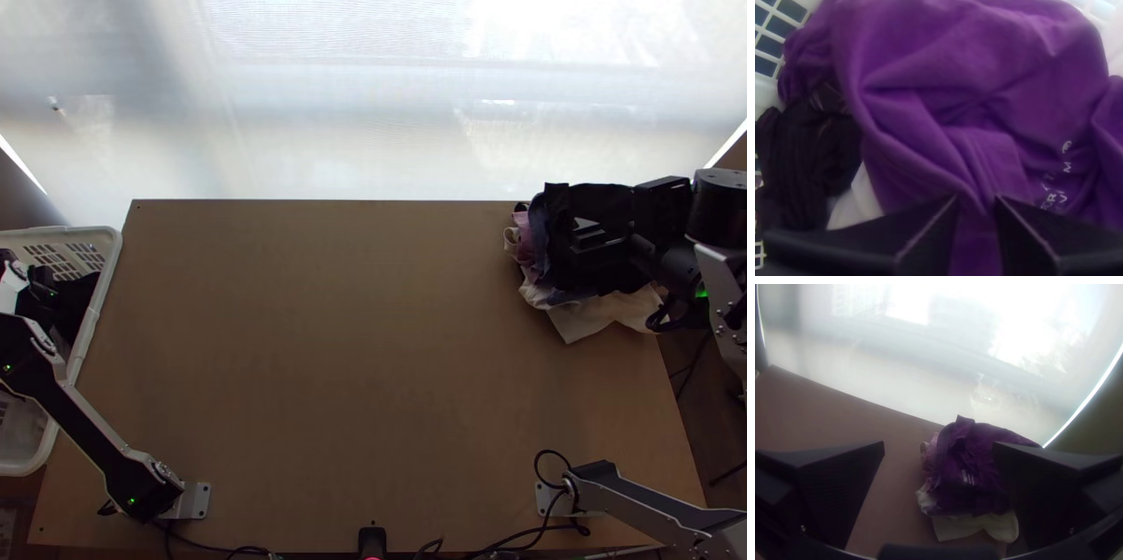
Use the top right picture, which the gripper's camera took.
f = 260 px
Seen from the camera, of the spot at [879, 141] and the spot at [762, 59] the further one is the spot at [762, 59].
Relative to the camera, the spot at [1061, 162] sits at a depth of 141 millimetres.
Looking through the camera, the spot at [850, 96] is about 121 millimetres away.
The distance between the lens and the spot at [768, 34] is 203 millimetres.
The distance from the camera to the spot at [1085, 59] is 137 millimetres.
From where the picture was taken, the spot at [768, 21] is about 197 millimetres away.
